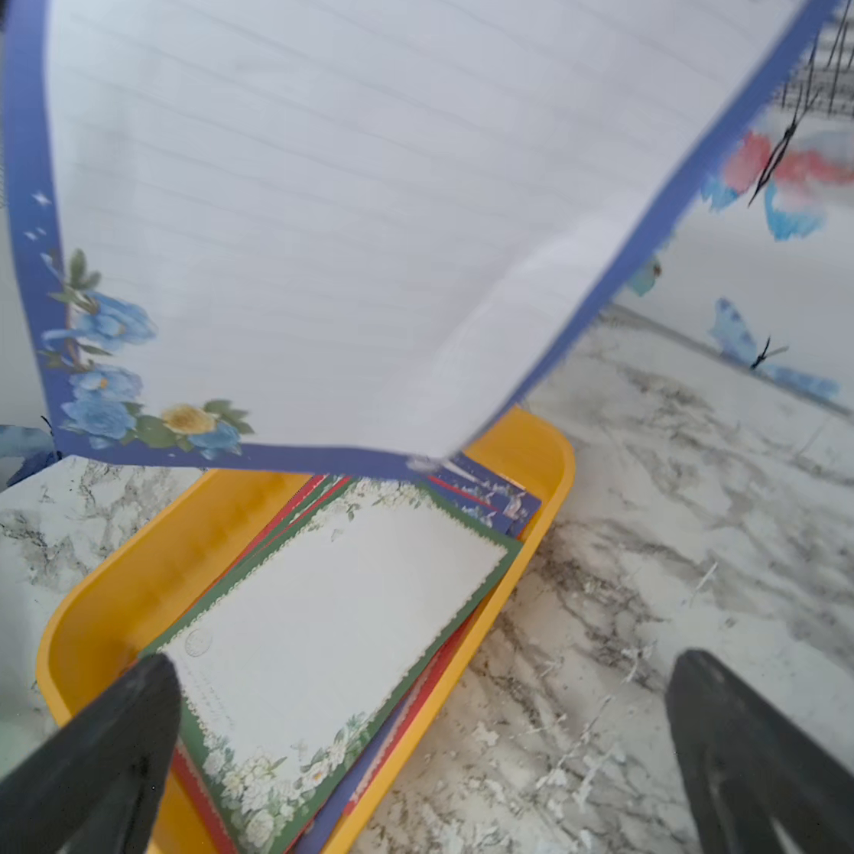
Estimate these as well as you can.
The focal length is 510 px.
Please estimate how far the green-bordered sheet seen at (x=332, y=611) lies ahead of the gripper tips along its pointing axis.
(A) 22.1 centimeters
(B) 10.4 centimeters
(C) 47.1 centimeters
(A)
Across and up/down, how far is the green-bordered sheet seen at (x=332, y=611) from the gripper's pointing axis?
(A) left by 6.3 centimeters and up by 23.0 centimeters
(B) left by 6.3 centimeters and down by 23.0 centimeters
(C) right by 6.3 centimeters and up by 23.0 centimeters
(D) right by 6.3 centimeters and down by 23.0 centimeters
(B)
